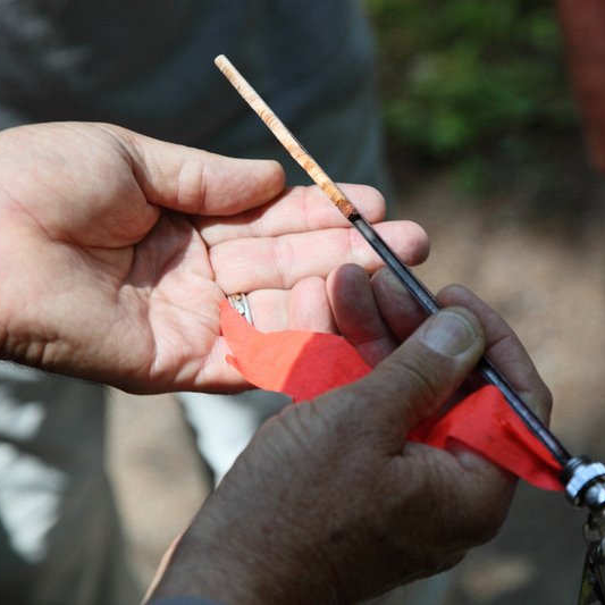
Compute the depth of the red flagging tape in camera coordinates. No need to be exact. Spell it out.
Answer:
Twenty-three inches
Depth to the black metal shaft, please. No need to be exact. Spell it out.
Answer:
Twenty-two inches
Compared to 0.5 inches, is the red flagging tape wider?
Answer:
Yes
